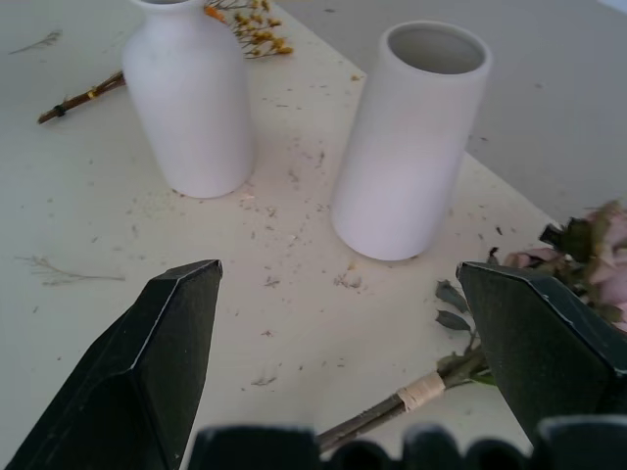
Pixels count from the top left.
Between pixel (293,225) and pixel (542,347), the one that lies farther from the camera is pixel (293,225).
Pixel (417,222) is at a depth of 25.9 cm.
Along the camera's viewing axis, pixel (67,135) is 34.0 cm out.
Taking depth into account, pixel (417,222) and pixel (67,135) are 30.9 cm apart.
Of pixel (357,421) and pixel (97,343), the one in front from the camera's view is pixel (97,343).
Measured in 3D, the distance from pixel (293,225) to pixel (357,421) is 14.5 cm.
Measured from the camera, pixel (465,287) is 10.4 cm away.
